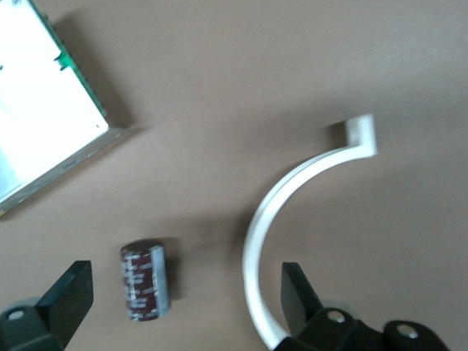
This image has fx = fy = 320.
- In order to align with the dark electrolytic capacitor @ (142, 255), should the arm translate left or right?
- Left
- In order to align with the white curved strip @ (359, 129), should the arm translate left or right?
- Right
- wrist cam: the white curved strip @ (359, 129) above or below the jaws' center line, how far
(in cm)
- Up 7.7 cm
